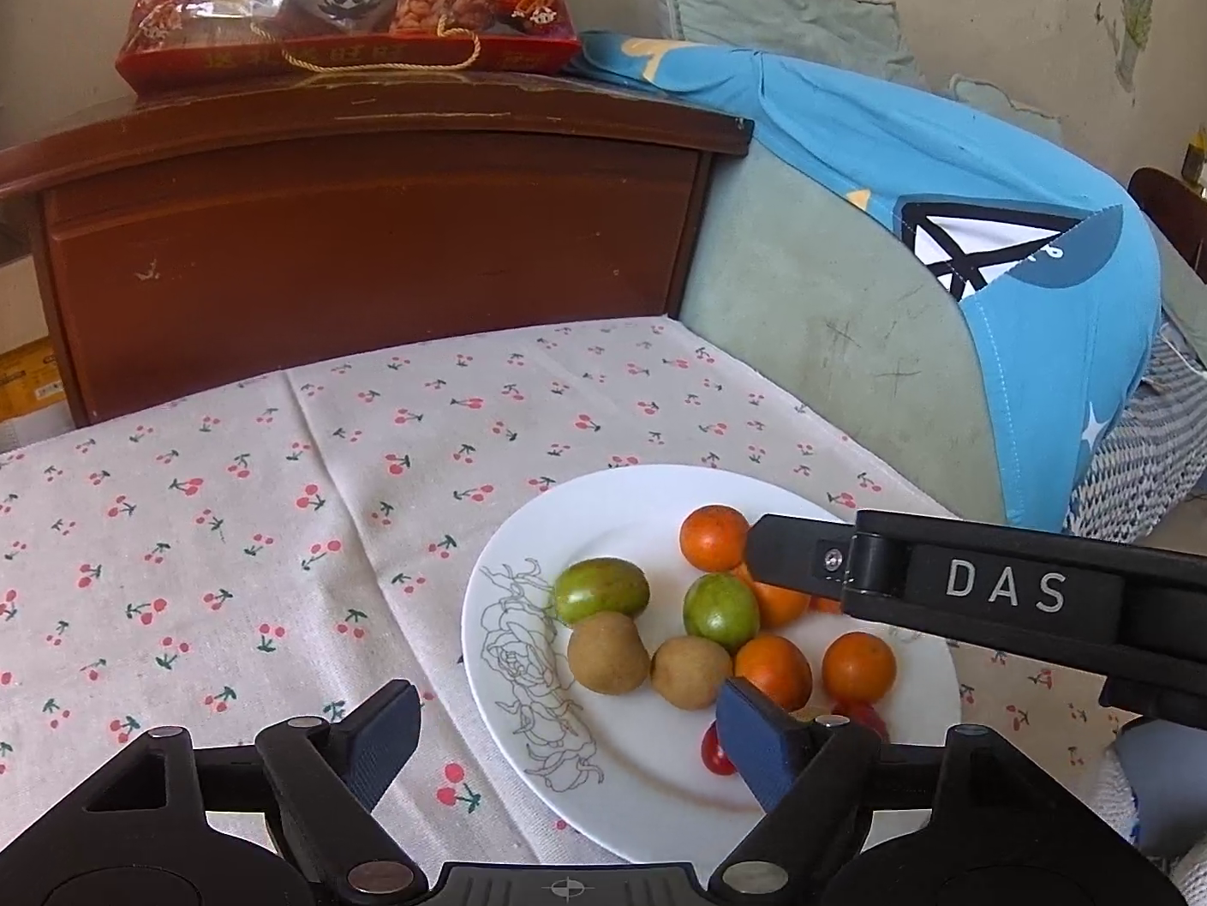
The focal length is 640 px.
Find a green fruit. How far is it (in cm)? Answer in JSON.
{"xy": [590, 587], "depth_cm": 22.9}
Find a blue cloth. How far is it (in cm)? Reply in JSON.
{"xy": [1061, 328], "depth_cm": 23.7}
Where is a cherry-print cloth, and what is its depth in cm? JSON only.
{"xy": [233, 560], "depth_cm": 24.4}
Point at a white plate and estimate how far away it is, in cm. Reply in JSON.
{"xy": [618, 769], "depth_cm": 19.6}
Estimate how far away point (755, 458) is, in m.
0.352
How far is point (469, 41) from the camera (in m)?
0.413
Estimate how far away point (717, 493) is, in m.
0.307
